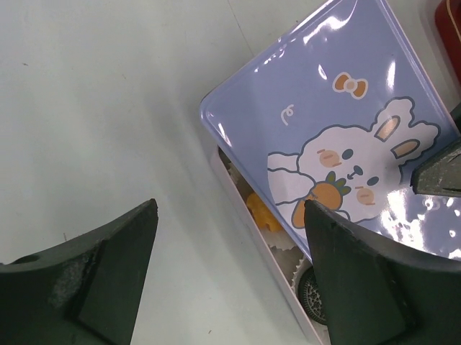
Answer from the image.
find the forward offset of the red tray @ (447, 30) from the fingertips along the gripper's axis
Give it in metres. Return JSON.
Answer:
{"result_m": 0.195}
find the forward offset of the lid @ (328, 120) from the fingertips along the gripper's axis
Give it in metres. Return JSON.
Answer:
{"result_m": 0.047}
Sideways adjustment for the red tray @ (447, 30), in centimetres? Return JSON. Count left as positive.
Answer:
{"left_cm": -20.8}
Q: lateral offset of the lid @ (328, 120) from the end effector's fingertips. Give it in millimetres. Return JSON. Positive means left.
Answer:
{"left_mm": -58}
